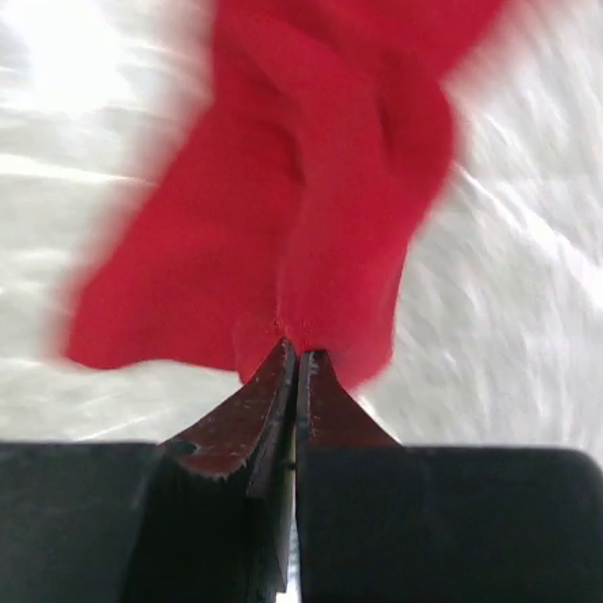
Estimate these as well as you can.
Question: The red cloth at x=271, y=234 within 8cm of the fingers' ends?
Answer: no

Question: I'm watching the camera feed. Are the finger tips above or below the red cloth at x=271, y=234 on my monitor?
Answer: below

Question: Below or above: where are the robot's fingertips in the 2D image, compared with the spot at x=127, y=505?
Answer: above

